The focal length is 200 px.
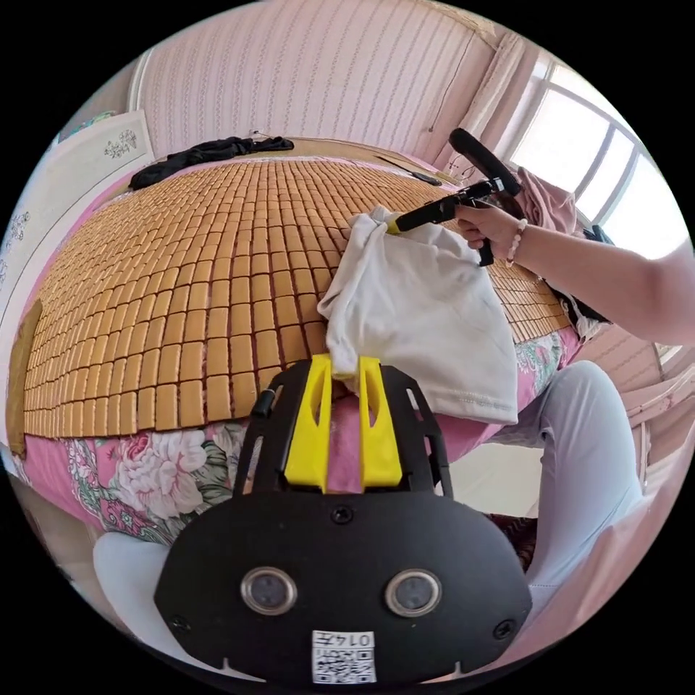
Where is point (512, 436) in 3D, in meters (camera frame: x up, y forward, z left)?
(-0.209, 0.398, -0.414)

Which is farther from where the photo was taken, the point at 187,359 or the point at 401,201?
the point at 401,201

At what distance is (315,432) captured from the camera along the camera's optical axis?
75mm

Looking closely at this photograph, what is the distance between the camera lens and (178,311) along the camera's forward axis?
178mm

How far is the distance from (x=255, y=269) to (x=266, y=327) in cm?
9.4

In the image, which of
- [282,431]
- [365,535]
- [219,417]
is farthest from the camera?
[219,417]

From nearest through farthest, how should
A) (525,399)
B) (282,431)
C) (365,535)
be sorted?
(365,535)
(282,431)
(525,399)

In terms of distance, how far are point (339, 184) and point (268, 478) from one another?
0.663 metres

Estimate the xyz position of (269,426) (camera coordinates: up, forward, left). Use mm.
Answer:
(-29, 76, 33)

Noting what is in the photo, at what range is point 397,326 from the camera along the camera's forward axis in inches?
8.42

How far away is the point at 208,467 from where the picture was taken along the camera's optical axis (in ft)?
0.410

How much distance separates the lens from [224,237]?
9.96 inches

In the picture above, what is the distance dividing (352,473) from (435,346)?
151 mm

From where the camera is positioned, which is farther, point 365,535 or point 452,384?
point 452,384

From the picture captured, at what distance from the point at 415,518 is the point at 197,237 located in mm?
411

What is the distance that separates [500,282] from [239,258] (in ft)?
1.711

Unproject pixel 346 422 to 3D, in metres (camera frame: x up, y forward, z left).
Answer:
(-0.057, 0.167, 0.003)

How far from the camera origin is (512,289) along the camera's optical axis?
0.386 m

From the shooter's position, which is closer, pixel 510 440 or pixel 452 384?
pixel 452 384

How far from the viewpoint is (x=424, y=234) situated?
282mm

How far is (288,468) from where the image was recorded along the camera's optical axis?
0.203 feet

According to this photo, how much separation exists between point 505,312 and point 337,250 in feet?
1.082

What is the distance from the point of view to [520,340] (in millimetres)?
292
